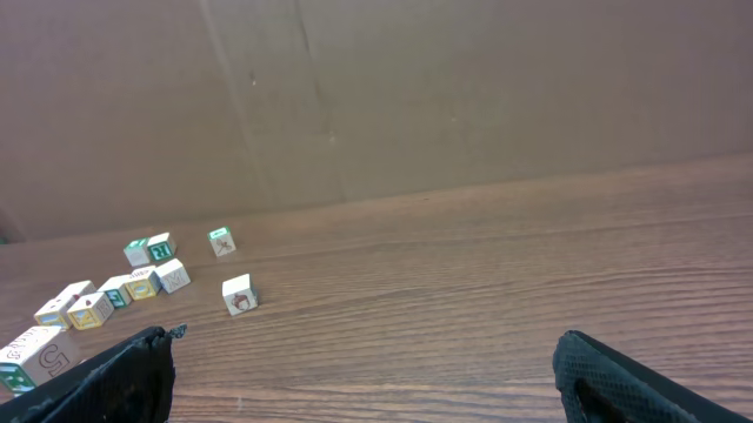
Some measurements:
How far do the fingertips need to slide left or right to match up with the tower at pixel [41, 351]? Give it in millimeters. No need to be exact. Taken left-right from the claw, the tower at pixel [41, 351] is located 306 millimetres to the left.
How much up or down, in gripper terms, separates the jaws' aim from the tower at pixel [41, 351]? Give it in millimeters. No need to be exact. In the eye-in-hand camera, the up/down gap between the gripper's aim and the tower at pixel [41, 351] is 192 millimetres down.
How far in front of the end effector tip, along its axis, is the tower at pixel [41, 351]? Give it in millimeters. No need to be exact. The forward distance from the fingertips along the approach axis to the tower at pixel [41, 351] is 188 millimetres.
